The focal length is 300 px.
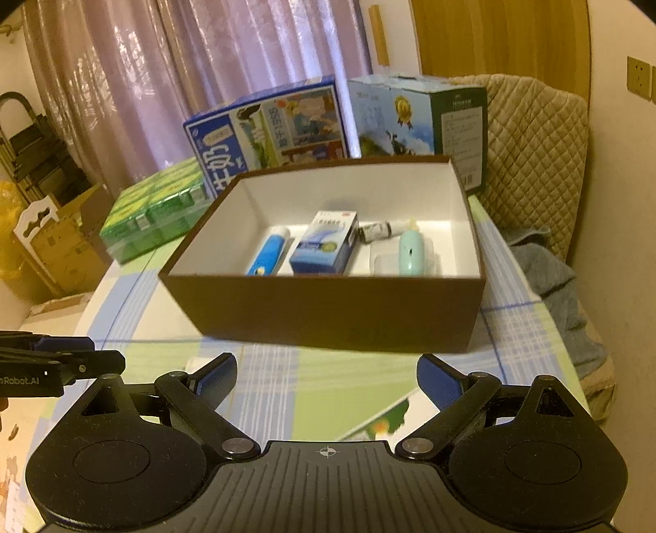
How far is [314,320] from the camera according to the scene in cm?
30.8

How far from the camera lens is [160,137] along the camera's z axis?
4.378 feet

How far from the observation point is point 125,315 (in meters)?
0.467

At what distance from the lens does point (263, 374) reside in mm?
340

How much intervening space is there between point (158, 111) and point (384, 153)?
135.2 cm

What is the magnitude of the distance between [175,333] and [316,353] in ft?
0.732

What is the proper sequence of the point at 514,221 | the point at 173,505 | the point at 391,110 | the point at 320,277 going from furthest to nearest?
1. the point at 514,221
2. the point at 391,110
3. the point at 320,277
4. the point at 173,505

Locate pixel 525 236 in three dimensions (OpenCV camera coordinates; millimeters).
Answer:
(478, -113, 625)

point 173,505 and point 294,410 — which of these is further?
point 294,410

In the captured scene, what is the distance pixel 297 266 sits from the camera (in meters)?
0.412

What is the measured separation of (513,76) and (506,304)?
53.4 cm

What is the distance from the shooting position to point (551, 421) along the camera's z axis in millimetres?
55

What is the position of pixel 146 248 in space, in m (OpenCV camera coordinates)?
(-0.395, -0.077, 0.584)

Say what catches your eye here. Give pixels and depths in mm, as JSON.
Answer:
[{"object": "quilted chair", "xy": [533, 164], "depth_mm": 571}, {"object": "brown box", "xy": [328, 312], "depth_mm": 291}]

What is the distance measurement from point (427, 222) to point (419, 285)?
0.263m

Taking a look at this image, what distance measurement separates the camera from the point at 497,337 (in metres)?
0.307

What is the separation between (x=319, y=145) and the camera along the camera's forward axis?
0.497 metres

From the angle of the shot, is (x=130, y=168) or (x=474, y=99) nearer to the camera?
(x=474, y=99)
